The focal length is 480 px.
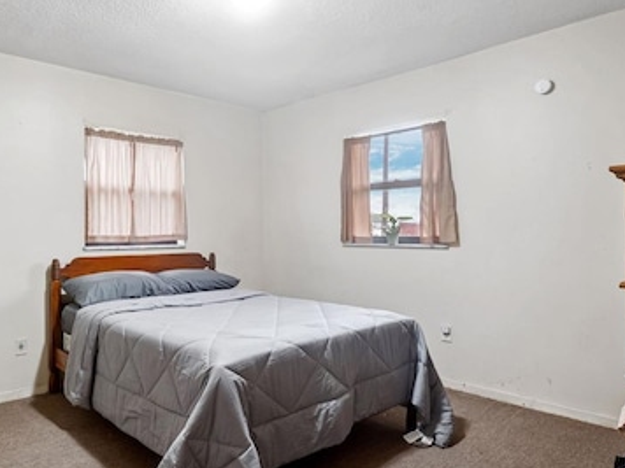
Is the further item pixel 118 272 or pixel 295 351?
pixel 118 272

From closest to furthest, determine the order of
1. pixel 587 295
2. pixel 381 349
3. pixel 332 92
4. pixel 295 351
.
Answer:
pixel 295 351 < pixel 381 349 < pixel 587 295 < pixel 332 92

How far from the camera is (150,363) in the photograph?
2.27m

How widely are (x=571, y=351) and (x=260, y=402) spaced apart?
7.32 feet

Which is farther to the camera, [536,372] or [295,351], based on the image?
[536,372]

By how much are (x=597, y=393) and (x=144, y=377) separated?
107 inches

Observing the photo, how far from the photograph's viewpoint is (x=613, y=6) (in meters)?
3.06

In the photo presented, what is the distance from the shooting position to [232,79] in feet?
13.3

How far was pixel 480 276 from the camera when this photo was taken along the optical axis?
12.2ft

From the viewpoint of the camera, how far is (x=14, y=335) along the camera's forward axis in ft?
10.5

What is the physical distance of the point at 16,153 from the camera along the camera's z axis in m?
3.23

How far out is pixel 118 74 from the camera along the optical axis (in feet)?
12.3

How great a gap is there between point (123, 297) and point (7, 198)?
3.62 feet

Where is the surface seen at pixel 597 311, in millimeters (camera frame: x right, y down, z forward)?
(1716, 475, 3245)

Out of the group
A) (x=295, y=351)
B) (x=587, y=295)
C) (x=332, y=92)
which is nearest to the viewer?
(x=295, y=351)

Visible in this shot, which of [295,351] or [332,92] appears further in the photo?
[332,92]

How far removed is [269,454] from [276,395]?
25 centimetres

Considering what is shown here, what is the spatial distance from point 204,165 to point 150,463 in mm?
2837

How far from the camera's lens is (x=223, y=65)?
145 inches

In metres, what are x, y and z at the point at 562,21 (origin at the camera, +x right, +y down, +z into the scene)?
(1.52, -1.33, 3.24)

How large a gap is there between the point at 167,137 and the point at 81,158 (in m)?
0.85

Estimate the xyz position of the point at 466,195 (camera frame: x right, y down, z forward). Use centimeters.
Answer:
(110, -29, 376)

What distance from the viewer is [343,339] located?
8.24ft
